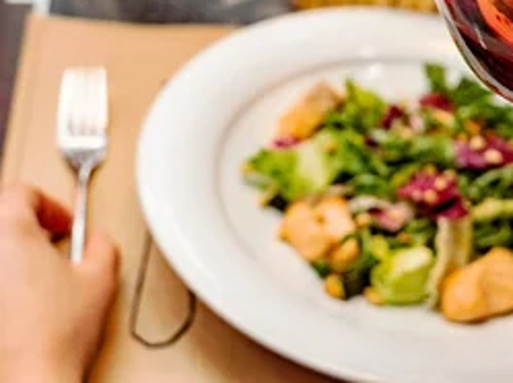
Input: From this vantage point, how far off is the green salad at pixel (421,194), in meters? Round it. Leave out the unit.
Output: 0.83
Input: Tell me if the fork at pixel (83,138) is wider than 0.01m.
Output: Yes
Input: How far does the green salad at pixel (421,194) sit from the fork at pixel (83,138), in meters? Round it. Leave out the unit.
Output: 0.18
